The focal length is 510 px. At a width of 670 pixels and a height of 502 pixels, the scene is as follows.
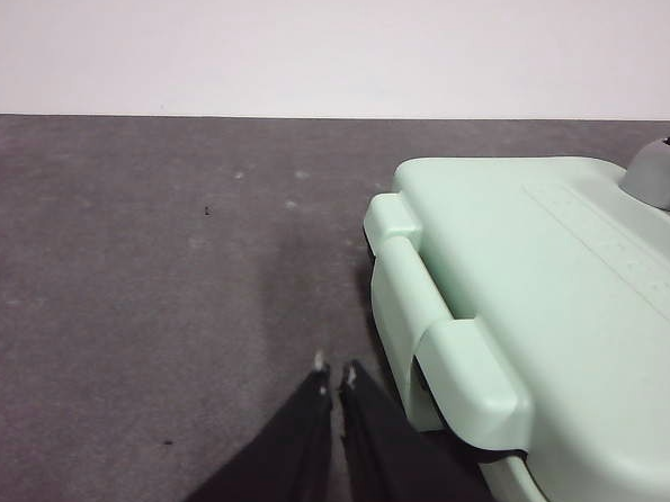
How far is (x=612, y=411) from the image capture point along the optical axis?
6.39 inches

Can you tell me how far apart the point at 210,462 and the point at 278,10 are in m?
0.554

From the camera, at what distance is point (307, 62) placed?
2.192ft

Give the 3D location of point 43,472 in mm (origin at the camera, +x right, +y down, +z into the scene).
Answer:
(-130, 99, 229)

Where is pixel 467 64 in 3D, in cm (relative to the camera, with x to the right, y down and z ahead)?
(18.2, -25.6, 70.6)

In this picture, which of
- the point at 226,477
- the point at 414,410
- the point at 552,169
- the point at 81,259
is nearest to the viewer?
the point at 226,477

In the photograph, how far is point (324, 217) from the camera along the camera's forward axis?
1.497 ft

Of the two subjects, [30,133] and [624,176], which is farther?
[30,133]

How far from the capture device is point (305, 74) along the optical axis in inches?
26.60

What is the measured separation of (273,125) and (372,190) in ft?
0.731

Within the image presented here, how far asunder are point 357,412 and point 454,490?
0.084ft

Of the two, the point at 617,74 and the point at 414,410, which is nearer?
the point at 414,410

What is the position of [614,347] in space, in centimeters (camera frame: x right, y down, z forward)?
(10.3, 3.5, 18.8)

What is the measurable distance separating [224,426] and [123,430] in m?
0.048

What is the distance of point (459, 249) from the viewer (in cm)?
25.1

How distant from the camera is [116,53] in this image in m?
0.622

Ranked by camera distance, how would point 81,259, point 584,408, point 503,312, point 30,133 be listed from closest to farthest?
point 584,408 → point 503,312 → point 81,259 → point 30,133

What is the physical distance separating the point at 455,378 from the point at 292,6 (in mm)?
570

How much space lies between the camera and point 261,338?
1.031 feet

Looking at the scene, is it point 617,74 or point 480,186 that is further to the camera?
point 617,74

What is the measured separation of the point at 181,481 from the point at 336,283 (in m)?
0.175

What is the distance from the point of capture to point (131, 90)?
64.7 cm

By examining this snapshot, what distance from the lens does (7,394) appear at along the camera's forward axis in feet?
0.868
